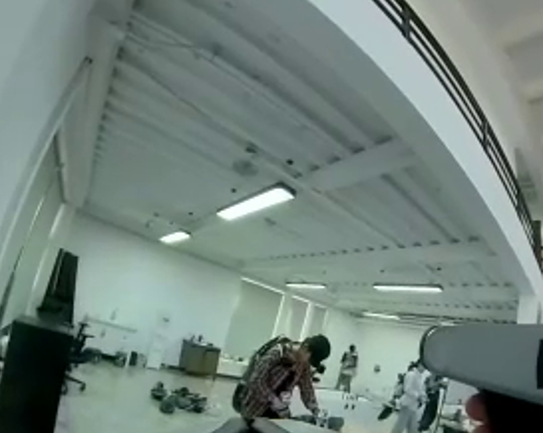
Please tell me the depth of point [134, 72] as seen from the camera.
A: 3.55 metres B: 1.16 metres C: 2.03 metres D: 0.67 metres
C

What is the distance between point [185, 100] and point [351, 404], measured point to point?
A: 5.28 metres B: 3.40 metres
A

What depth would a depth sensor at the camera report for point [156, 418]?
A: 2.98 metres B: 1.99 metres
A

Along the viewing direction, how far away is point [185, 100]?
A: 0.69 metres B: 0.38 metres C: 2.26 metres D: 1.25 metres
C

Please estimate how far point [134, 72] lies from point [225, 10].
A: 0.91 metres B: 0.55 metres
A

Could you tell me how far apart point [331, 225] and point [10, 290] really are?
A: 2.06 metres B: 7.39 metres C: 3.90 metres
C

